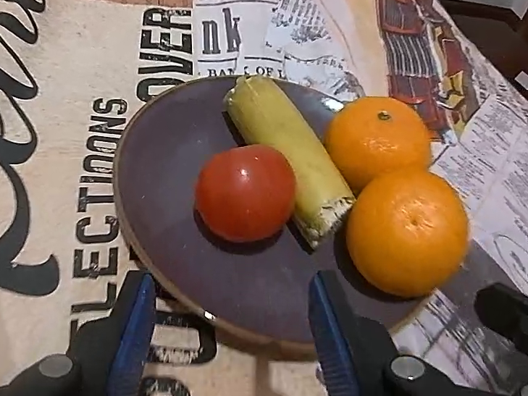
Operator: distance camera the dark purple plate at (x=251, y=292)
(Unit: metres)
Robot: approx. 0.207 m
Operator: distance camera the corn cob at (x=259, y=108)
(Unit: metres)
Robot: approx. 0.259 m
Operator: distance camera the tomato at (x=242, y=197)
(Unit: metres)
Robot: approx. 0.201 m
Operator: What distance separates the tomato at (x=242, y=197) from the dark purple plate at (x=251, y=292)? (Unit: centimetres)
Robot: approx. 4.7 cm
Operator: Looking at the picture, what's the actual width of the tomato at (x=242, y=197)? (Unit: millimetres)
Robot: approx. 47 mm
